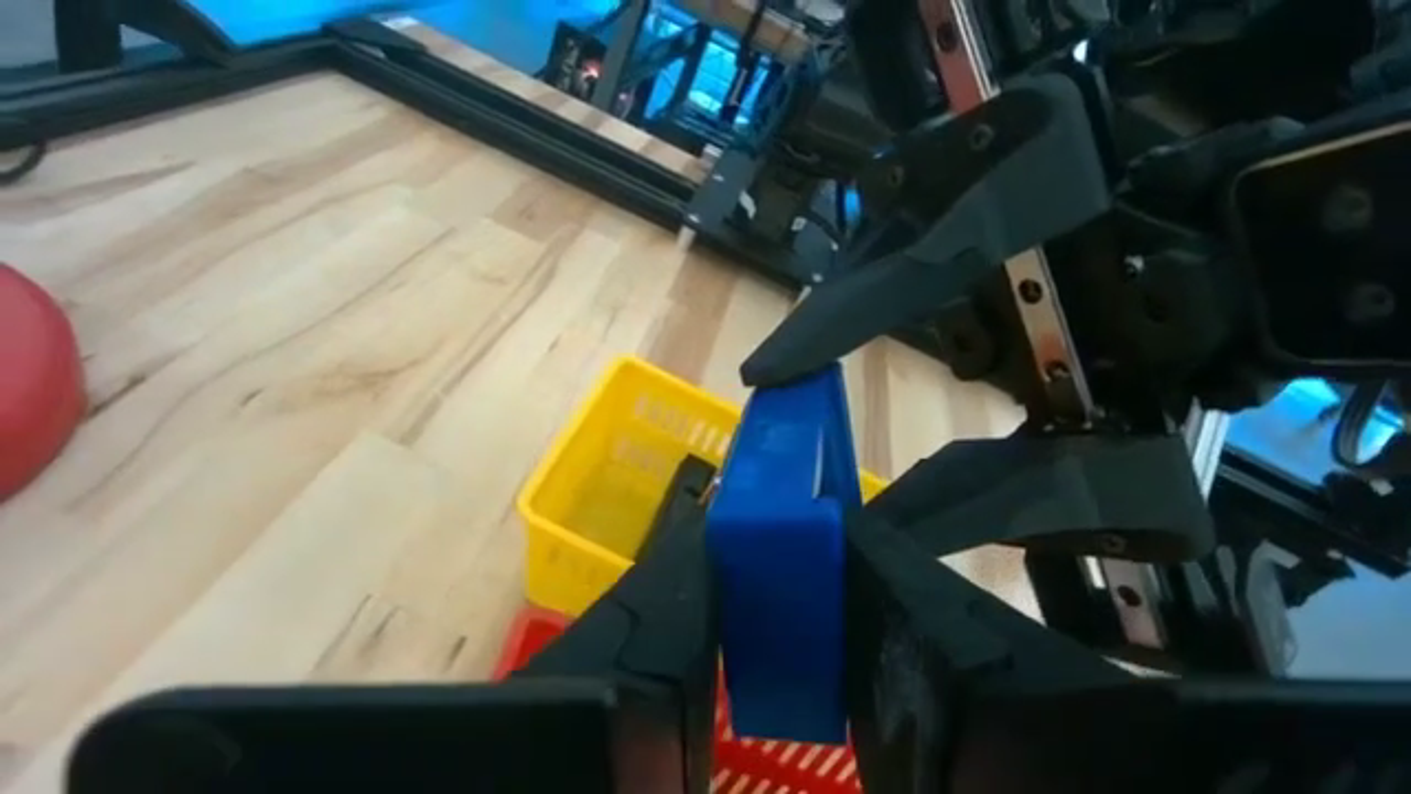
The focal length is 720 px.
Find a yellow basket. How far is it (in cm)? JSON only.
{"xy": [649, 420], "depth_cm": 33.0}
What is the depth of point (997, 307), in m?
0.172
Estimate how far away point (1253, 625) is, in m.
0.155
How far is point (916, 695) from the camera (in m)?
0.073
